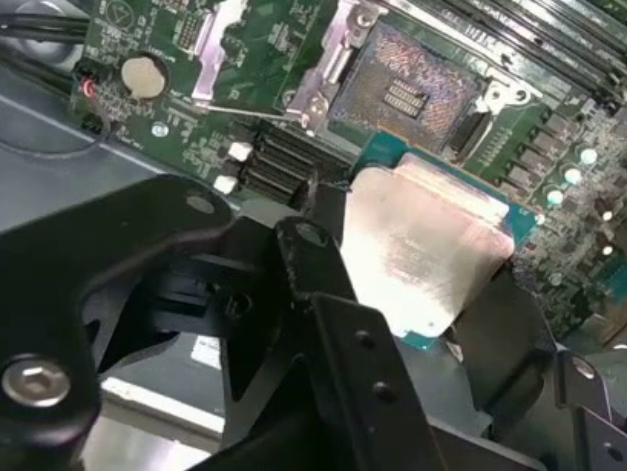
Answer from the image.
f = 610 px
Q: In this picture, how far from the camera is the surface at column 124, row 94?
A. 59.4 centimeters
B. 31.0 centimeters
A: B
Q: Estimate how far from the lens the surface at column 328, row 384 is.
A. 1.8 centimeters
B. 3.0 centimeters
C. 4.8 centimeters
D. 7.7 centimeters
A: D
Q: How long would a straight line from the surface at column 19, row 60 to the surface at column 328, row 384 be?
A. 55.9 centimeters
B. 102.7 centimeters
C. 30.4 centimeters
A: C
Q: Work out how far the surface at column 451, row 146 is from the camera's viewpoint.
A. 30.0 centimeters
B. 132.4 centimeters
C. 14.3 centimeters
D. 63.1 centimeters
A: A
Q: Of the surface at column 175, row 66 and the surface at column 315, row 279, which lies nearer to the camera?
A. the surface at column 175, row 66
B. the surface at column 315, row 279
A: B
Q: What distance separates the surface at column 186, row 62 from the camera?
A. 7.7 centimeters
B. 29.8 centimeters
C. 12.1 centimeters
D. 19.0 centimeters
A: B
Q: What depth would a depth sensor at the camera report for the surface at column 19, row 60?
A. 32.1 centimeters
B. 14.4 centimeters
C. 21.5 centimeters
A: A
